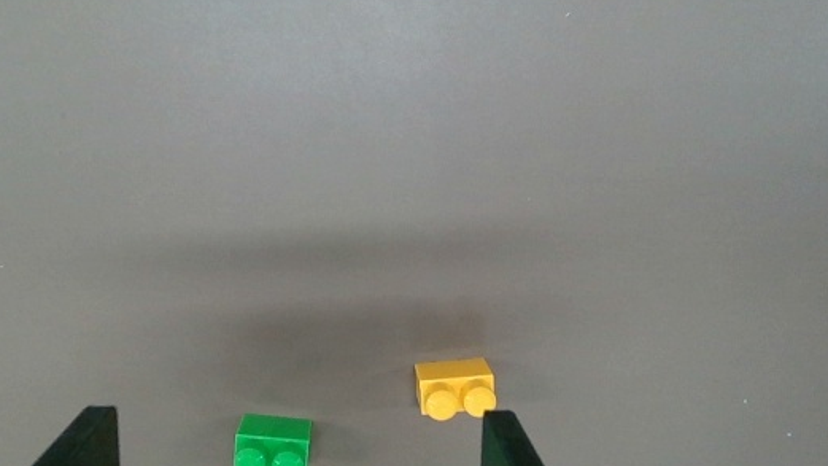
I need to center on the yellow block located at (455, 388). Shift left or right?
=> right
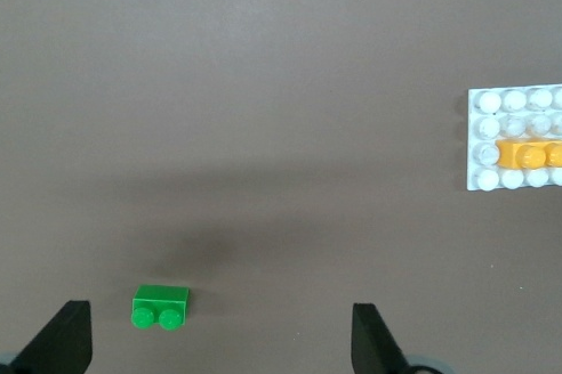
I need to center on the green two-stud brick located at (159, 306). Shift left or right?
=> left
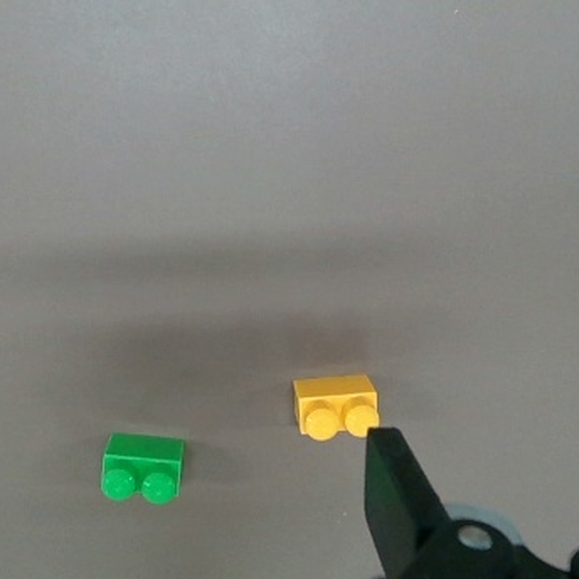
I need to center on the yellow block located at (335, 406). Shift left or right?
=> right
